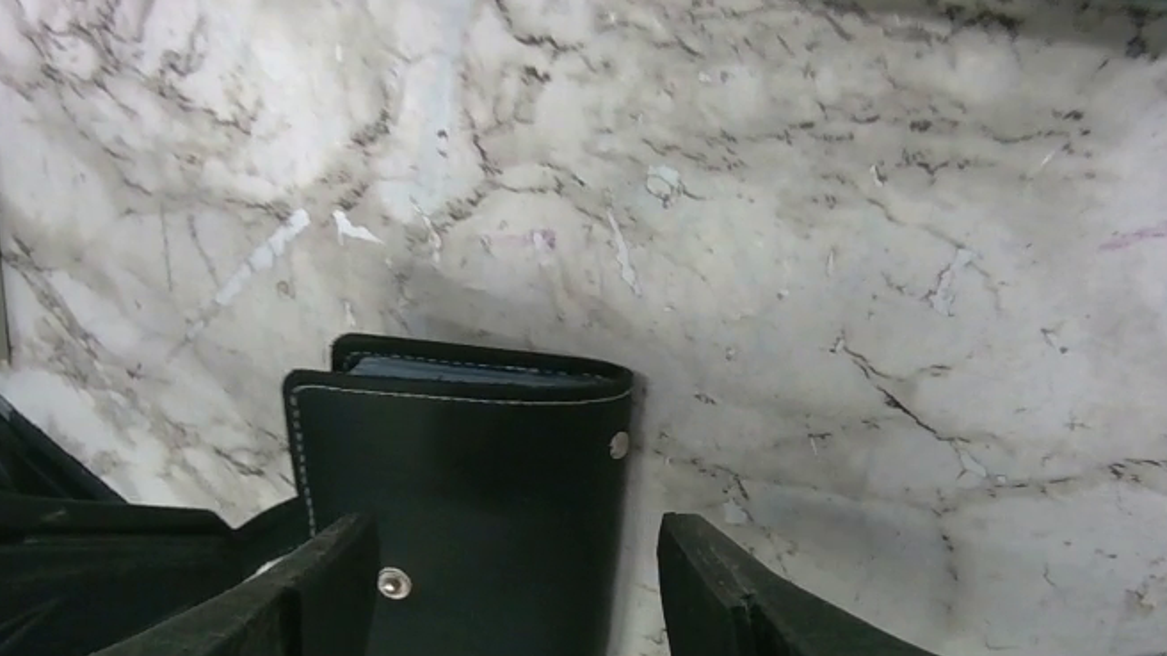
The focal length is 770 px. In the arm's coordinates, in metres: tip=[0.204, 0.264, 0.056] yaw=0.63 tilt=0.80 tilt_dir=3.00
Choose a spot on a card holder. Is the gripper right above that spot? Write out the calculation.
Card holder: at (458, 440)
Going straight down, the gripper lands at: (610, 472)
Gap right in the image ≈ -0.028 m
Gap up in the image ≈ 0.008 m
Image right, in the arm's axes = (cos(yaw), sin(yaw)) = (cos(0.63), sin(0.63)) = (0.808, 0.589)
Image up, in the arm's axes = (-sin(yaw), cos(yaw)) = (-0.589, 0.808)
Move = gap right * image right + gap up * image up = -0.028 * (0.808, 0.589) + 0.008 * (-0.589, 0.808) = (-0.027, -0.010) m
New position = tip + move = (0.204, 0.264) + (-0.027, -0.010) = (0.177, 0.254) m
Distance to move = sqrt((-0.027)^2 + (-0.010)^2) = 0.029 m
Lined up (within 0.02 m)? 0.029 >= 0.02, so no
